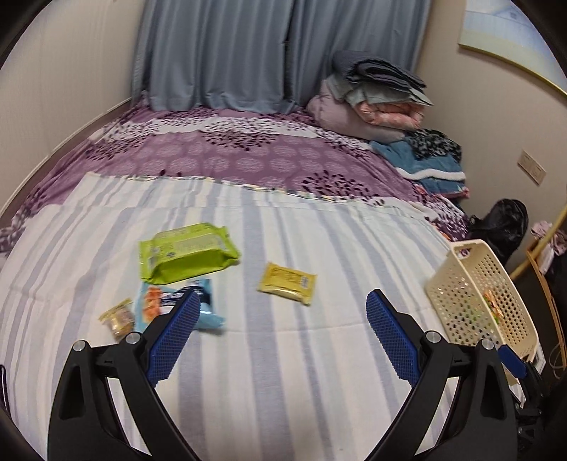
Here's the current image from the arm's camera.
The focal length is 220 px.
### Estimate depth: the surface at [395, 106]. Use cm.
About 97cm.

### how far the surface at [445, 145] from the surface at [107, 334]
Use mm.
About 1467mm.

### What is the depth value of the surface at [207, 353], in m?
About 0.22m.

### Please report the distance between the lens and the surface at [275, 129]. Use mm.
About 998mm.

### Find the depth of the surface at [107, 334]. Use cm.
About 19cm.

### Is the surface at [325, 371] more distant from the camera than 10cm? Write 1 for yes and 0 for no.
1

